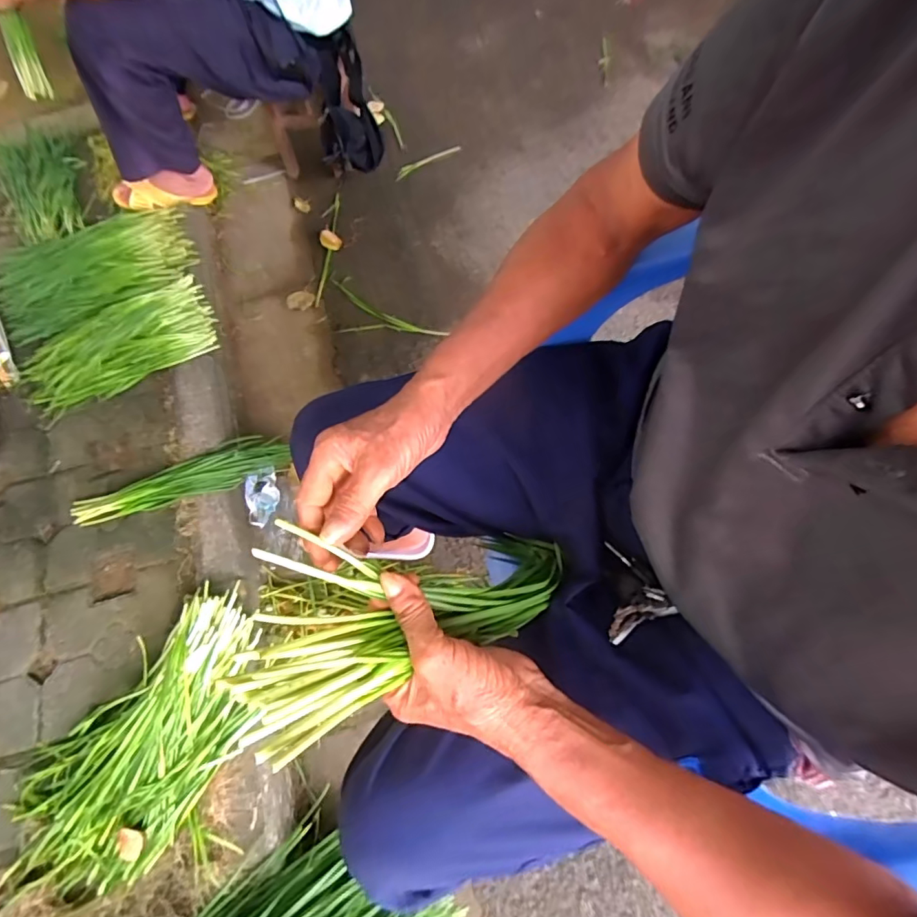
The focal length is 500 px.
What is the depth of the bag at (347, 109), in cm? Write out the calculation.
Opposite edges: (336, 33), (366, 174)
Real size ≈ 32.7 cm
Apparent size = √((366 - 336)² + (174 - 33)²) = 144 px
Depth = focal length · real size / apparent size = 500 · 32.7 / 144 = 113.5 cm
